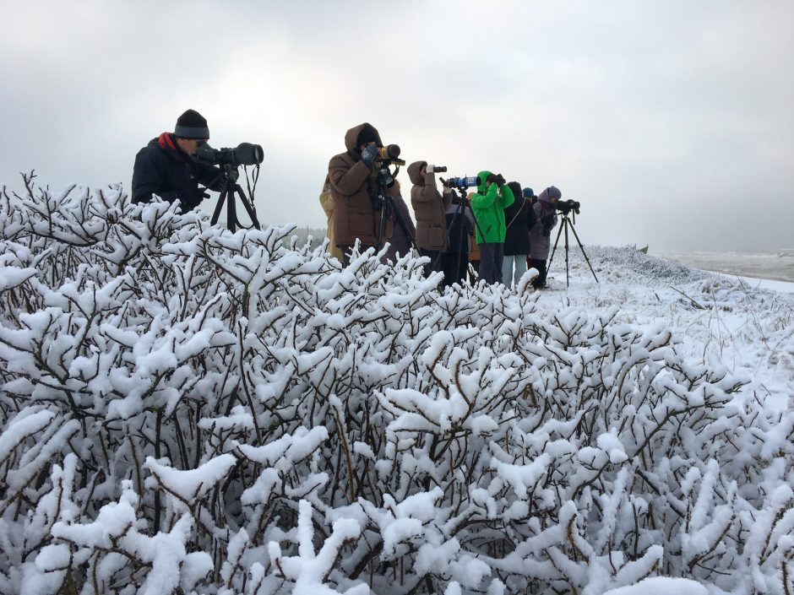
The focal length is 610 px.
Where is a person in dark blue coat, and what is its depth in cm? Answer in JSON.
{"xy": [176, 165], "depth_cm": 442.5}
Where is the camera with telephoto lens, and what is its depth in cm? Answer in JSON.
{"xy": [230, 155], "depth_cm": 425.8}
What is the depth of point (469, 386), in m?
1.805
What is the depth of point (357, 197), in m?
5.263
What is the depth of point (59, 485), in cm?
177.7
